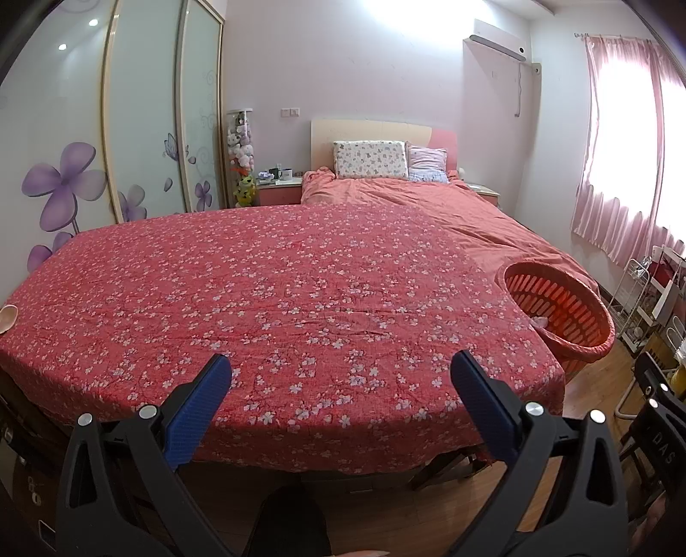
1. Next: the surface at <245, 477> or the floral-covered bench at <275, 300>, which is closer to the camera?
floral-covered bench at <275, 300>
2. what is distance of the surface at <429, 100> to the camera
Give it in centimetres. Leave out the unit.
216.5
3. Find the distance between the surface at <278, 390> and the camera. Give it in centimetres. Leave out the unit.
21.9
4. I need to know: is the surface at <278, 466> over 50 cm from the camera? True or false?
False.
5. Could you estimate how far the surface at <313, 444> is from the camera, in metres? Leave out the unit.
0.201
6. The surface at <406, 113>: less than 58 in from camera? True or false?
False.
